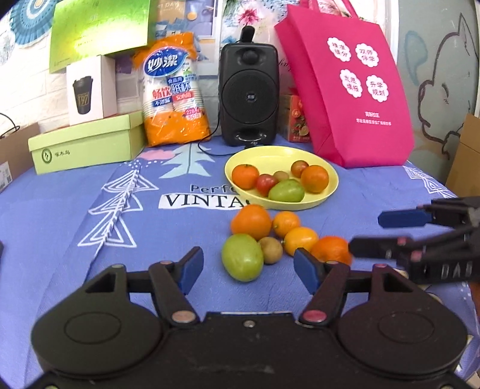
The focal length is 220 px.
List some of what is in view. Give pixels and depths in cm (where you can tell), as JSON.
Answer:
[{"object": "pink bag", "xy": [351, 89], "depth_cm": 41.3}, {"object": "kiwi", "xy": [271, 250], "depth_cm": 21.0}, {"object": "black speaker", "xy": [249, 93], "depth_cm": 42.8}, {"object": "large green fruit", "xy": [242, 257], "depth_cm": 18.6}, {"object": "yellow plate", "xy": [299, 155]}]

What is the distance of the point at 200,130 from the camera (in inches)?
18.93

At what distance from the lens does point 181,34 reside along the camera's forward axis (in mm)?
423

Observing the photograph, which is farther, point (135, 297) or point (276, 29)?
point (276, 29)

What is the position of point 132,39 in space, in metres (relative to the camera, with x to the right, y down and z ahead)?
(-0.246, -0.337, 0.338)

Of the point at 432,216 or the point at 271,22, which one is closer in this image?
the point at 432,216

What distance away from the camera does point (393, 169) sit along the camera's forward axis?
0.436 metres

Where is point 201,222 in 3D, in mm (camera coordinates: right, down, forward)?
(-55, 29, 263)

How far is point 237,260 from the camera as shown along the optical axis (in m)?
0.185

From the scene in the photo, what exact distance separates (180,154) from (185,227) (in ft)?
0.755

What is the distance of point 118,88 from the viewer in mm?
457

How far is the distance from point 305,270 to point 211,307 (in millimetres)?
94

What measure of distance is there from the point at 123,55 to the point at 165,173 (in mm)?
339

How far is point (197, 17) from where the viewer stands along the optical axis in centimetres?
41.3

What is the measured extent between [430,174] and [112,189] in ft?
4.170

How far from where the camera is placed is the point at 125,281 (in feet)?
0.249

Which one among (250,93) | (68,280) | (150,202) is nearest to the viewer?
(68,280)

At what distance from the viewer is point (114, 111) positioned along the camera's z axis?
0.450 metres
